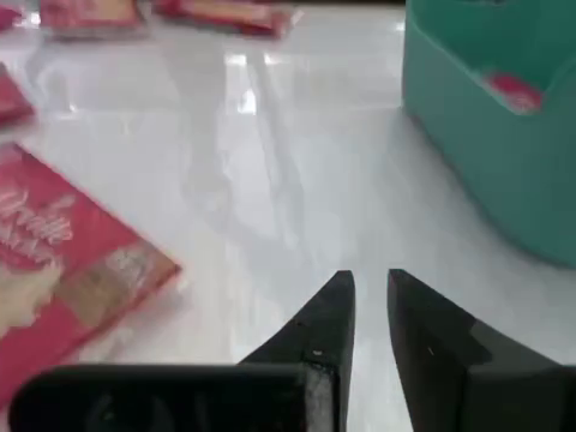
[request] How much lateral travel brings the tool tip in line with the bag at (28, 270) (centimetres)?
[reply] 14.8cm left.
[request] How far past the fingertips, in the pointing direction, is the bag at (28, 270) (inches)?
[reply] 2.3in.
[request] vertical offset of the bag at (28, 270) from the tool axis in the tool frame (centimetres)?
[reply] 2.8cm down.
